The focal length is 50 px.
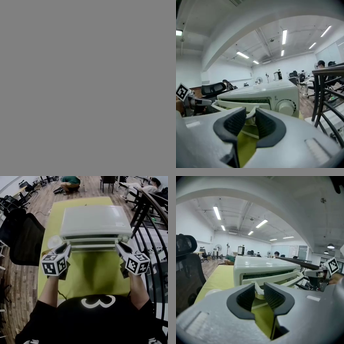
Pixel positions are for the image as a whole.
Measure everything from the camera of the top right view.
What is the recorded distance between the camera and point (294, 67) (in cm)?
514.3

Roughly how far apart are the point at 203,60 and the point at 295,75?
23.574 ft

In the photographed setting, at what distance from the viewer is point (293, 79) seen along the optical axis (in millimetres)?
2316

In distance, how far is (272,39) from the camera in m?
2.27

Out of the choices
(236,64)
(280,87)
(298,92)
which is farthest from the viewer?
(236,64)

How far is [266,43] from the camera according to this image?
3188mm

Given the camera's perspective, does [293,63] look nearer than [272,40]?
No

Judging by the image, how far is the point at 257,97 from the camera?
0.17m

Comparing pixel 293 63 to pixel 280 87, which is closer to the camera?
pixel 280 87

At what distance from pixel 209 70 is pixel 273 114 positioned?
11.176ft

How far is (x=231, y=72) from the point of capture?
3.50 m

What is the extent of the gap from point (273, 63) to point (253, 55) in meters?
2.54

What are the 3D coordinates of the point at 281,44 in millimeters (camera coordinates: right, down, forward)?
(1885, -3199, 3628)

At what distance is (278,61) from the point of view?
560.7 centimetres

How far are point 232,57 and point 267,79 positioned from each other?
417.5cm

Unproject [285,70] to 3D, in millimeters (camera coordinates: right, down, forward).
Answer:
(2826, -1462, 5484)

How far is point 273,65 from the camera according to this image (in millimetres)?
5748
